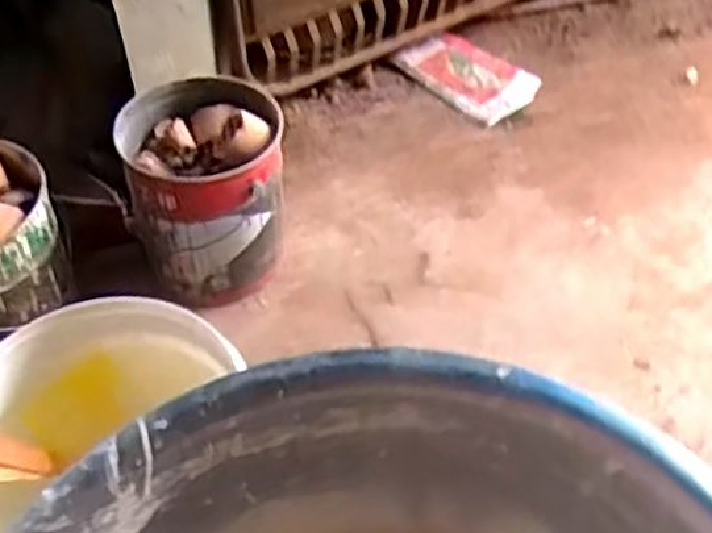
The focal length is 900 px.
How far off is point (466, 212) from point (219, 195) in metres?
0.599

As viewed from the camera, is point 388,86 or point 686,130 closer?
point 686,130

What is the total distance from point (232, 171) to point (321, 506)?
0.929 metres

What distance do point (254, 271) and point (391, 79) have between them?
690 mm

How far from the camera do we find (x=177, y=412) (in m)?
0.643

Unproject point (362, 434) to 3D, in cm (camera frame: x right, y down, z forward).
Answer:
(0.5, 12.9, 69.0)

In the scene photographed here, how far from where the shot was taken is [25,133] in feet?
6.079

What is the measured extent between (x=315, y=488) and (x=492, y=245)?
116.6 cm

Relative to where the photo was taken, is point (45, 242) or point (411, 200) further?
point (411, 200)

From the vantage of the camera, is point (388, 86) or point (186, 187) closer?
point (186, 187)

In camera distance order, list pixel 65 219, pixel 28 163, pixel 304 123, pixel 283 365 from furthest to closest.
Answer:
pixel 304 123 → pixel 65 219 → pixel 28 163 → pixel 283 365

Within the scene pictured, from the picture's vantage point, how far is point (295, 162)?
2120 mm

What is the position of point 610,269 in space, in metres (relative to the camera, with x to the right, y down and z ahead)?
(0.504, 0.005, 1.792)

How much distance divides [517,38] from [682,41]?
402mm

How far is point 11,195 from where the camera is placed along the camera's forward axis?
1.619m

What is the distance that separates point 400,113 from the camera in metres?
2.116

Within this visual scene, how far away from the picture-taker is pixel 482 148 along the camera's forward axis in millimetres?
2007

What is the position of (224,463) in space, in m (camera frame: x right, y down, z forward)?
(-0.099, 0.148, 0.675)

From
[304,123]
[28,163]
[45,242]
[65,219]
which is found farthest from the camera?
[304,123]

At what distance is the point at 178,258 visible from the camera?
67.11 inches

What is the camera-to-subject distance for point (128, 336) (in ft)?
2.943

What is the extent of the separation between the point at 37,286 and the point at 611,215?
3.805 ft

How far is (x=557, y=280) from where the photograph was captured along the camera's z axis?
1.780 meters
